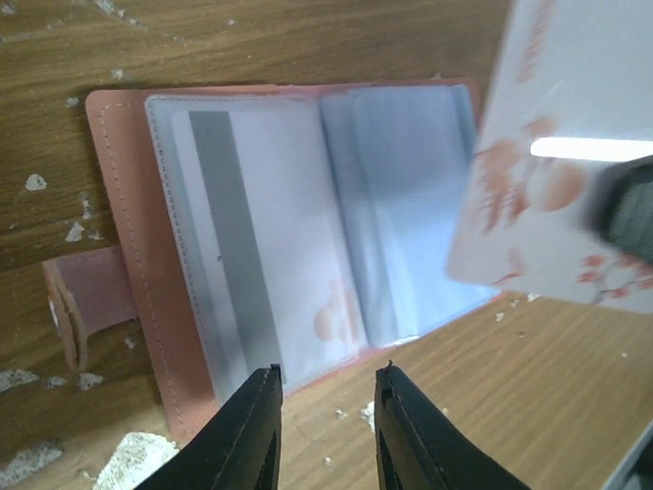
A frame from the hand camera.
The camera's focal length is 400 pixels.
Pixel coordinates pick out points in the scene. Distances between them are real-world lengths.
The Euclidean distance from the spot at column 630, row 182 to the spot at column 319, row 434 measures 12.3 cm.
The spot at column 59, row 51 sits 10.9 cm from the camera.
Between the spot at column 319, row 434 and the spot at column 217, row 274, the one lying at greater depth is the spot at column 319, row 434.
The camera sees the spot at column 475, row 425 at a depth of 18.9 cm.
The spot at column 266, row 30 is at a depth of 14.0 cm.
